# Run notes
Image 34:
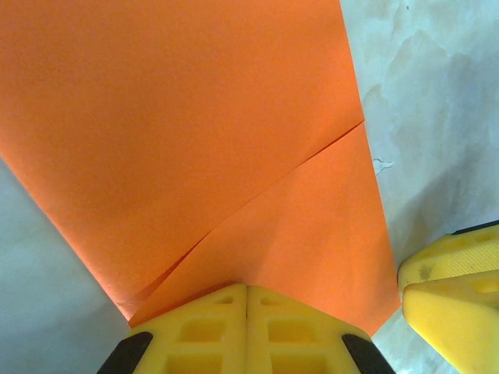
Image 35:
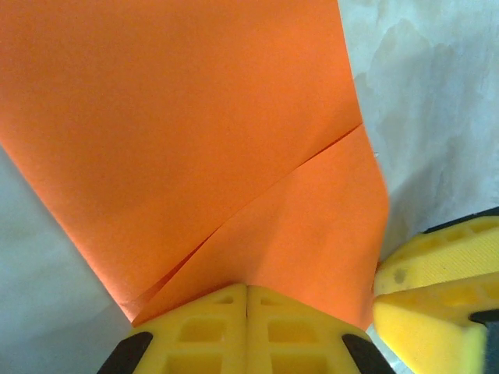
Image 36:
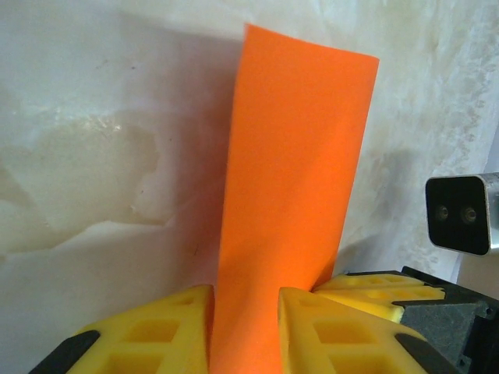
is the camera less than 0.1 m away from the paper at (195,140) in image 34 Yes
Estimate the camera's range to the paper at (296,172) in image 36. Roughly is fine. Somewhere near 0.11 m.
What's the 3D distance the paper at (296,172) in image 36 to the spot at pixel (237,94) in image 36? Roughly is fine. I get 0.04 m.
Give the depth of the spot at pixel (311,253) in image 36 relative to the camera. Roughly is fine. Around 0.14 m.
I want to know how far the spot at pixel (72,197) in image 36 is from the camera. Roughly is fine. It's 0.06 m away.
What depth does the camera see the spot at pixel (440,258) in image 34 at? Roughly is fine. I'd estimate 0.14 m.
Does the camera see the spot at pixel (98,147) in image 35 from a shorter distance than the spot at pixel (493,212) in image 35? Yes
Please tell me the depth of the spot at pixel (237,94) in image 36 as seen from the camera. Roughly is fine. I'd estimate 0.09 m.
